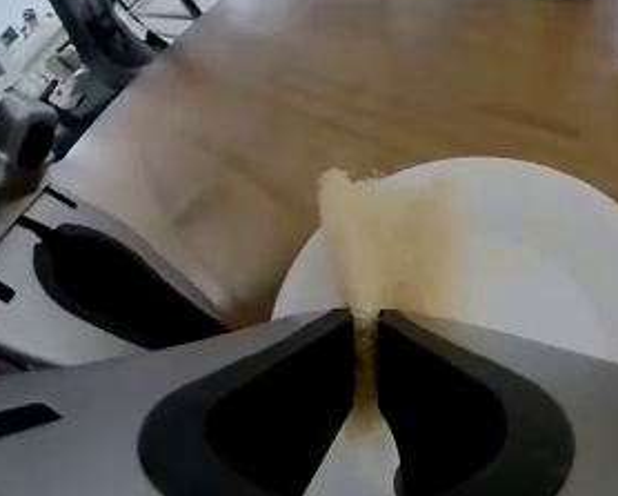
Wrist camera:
Query: How far from the camera would you say the point at column 436, row 85 is? No need to be exact. Say it as you would aloud.
Result: one hundred sixty-two millimetres
Query: Give the pixel coordinates of the white plate.
Result: column 525, row 272
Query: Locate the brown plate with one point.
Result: brown plate not visible
